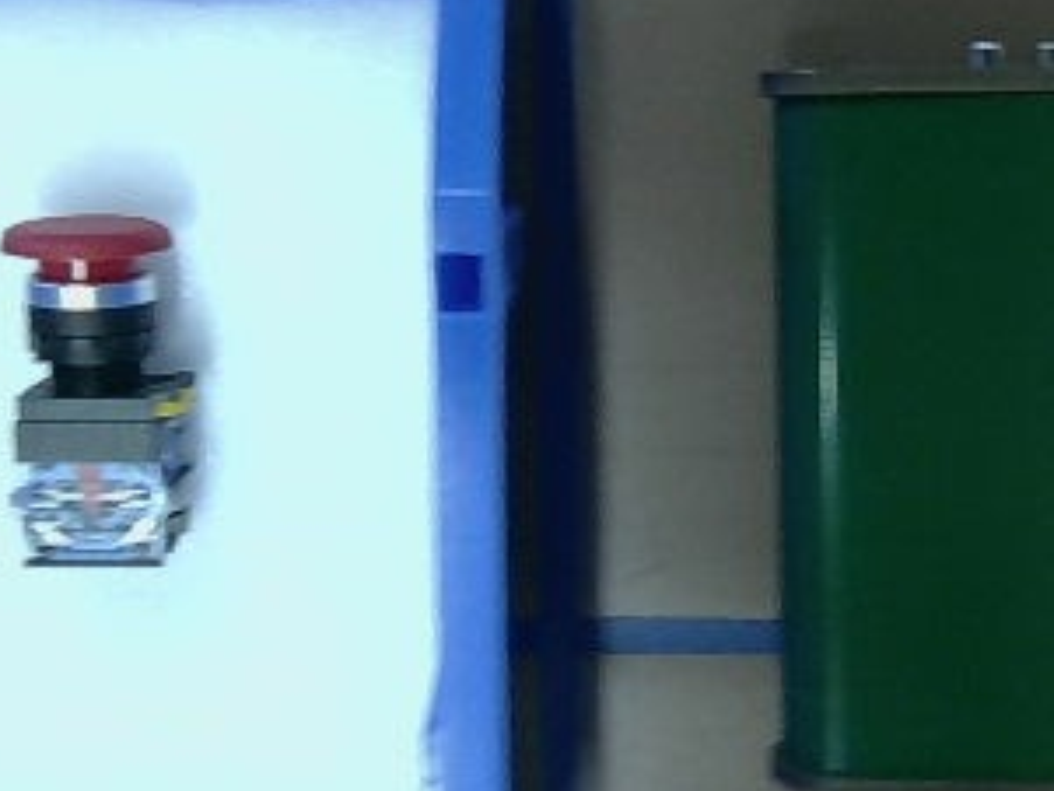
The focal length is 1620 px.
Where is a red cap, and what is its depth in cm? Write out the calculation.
Pixel: (96, 243)
Edges: (1, 248), (169, 248)
Apparent span = 169 − 1 = 168 px
Real span ≈ 3.9 cm
Depth = focal length × real span ÷ apparent span = 1620 × 3.9 ÷ 168 = 37.6 cm
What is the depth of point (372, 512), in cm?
38.8
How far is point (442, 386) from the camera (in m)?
0.311
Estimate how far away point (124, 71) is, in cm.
37.7
